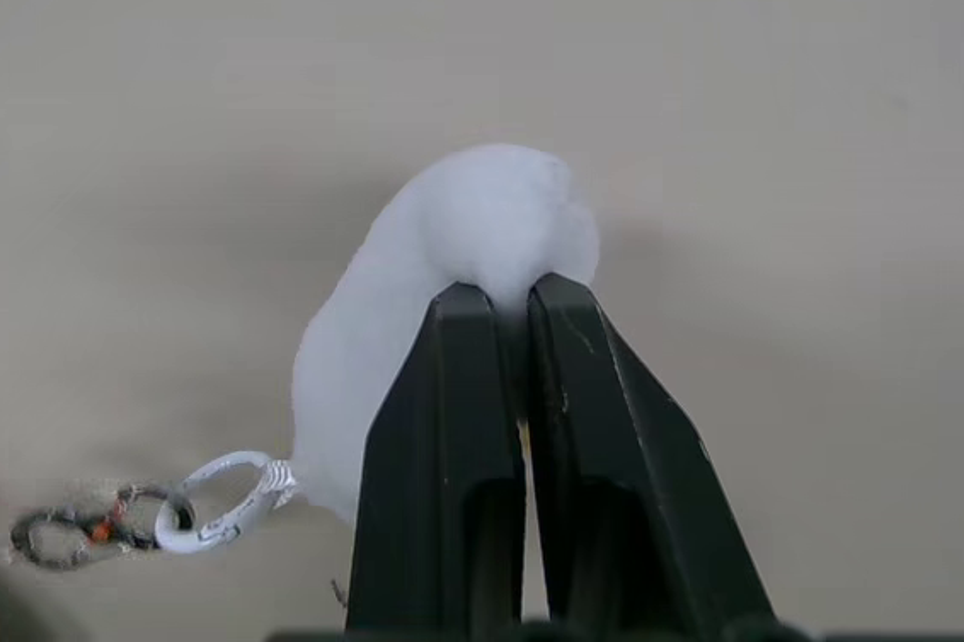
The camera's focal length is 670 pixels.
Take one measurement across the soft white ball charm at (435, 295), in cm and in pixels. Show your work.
Physical size ≈ 6.4 cm
Edges: (294, 438), (566, 165)
Apparent size = √((566 - 294)² + (438 - 165)²) = 385 px
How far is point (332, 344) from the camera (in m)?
0.111
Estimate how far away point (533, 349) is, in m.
0.080
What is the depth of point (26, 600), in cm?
12.7
